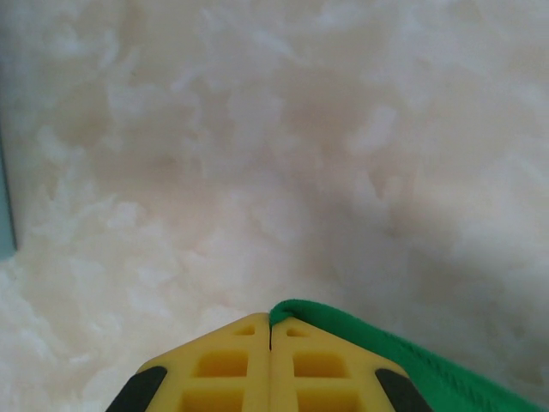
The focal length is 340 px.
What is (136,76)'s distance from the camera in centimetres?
17.6

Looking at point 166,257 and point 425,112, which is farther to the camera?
point 166,257

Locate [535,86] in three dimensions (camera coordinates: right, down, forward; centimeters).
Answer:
(11.0, -5.0, 13.8)

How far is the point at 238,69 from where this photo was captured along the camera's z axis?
0.164 m

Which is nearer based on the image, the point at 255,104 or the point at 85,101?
the point at 255,104

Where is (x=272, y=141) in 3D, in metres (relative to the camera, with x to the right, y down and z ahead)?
(0.002, -0.032, 0.161)

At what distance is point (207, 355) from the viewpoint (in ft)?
0.232

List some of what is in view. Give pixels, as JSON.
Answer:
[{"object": "green hem", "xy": [378, 343]}]

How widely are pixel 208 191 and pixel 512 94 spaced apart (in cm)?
14.0

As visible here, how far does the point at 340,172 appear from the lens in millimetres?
155

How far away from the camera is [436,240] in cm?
14.7

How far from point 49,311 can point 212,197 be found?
0.118 metres

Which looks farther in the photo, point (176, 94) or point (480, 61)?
point (176, 94)

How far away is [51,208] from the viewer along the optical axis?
0.189m

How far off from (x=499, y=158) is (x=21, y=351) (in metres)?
0.269

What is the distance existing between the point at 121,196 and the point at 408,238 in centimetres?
14.5

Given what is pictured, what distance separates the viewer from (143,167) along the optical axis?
0.176 m

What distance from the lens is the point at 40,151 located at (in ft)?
0.622
